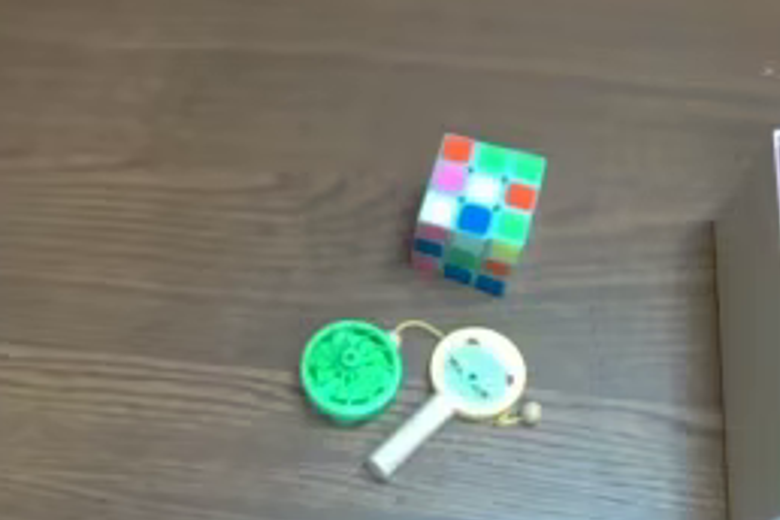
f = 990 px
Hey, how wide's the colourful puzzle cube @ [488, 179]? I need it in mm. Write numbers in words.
Fifty-seven millimetres.
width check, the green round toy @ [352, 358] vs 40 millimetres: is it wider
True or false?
True.
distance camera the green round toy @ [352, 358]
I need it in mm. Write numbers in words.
Five hundred six millimetres.
